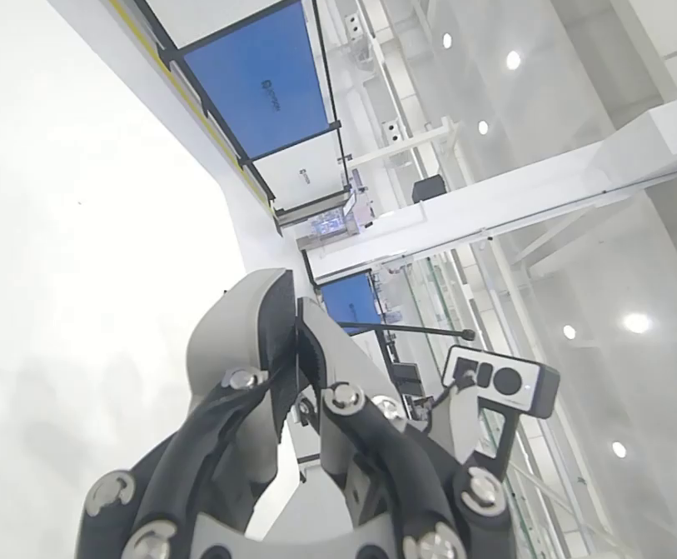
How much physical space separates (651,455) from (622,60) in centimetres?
324.1

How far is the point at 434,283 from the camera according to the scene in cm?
462.4

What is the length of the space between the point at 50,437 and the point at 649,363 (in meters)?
4.247

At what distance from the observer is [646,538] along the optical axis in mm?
3898

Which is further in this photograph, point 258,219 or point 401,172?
point 401,172

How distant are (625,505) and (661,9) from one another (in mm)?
4183

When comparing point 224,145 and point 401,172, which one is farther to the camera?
point 401,172

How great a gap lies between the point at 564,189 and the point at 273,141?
2.246 metres

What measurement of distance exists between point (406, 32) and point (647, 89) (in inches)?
107.89

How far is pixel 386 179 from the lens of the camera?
434.2 cm

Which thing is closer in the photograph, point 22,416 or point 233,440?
point 233,440

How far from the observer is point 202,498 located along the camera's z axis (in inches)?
2.68

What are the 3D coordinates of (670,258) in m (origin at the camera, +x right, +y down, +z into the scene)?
(2.380, -0.158, 3.126)

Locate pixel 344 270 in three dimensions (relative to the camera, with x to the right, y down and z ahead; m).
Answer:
(0.015, -0.083, 3.432)

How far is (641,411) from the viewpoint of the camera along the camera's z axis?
3.634m

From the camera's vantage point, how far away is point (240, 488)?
3.36 inches

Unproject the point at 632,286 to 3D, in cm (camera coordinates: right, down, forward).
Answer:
(234.2, 5.7, 343.9)

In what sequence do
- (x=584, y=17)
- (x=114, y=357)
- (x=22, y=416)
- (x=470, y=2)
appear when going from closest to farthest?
(x=22, y=416)
(x=114, y=357)
(x=584, y=17)
(x=470, y=2)

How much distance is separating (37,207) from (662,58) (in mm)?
3638

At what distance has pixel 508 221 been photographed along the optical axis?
316.6 centimetres

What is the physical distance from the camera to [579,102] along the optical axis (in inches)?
130.76

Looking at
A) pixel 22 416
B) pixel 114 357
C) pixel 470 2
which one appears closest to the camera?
pixel 22 416

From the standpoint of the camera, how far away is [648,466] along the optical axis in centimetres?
371.5
